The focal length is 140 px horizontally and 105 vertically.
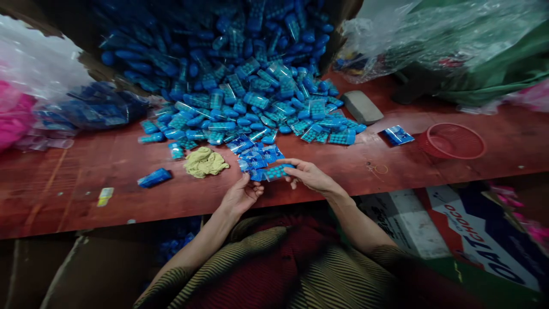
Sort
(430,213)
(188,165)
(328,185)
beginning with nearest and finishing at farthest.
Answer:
(328,185)
(188,165)
(430,213)

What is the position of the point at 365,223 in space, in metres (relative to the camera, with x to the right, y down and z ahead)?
(0.178, 0.170, 0.254)

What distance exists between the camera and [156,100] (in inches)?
17.91

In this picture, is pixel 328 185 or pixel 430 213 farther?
pixel 430 213

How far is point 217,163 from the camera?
36.8 cm

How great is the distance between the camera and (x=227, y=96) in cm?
38.7

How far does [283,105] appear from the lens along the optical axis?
0.395 metres

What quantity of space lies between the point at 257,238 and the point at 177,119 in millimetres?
435

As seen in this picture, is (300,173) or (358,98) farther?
(358,98)

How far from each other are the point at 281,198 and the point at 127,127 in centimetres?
57.7

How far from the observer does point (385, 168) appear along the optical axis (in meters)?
0.372

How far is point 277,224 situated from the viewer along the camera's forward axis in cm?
32.2

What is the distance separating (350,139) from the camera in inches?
15.39

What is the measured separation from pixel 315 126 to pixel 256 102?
19.0 cm

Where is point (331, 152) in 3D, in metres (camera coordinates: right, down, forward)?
(0.179, -0.009, 0.396)

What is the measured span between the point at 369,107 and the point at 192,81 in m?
0.524

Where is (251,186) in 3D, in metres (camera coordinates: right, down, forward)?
(-0.047, 0.103, 0.330)

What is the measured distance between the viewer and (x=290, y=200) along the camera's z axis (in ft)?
1.110

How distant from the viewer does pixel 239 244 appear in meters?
0.252

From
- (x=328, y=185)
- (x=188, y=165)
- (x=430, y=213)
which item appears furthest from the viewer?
(x=430, y=213)

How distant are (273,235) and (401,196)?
2.796 feet

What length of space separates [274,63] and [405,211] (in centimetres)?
106.4
